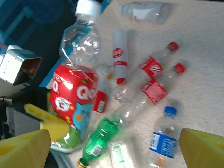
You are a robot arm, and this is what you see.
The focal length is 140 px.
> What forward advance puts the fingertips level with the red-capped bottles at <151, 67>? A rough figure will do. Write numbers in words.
Three hundred two millimetres
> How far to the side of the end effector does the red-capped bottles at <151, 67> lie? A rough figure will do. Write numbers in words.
Right by one hundred eight millimetres
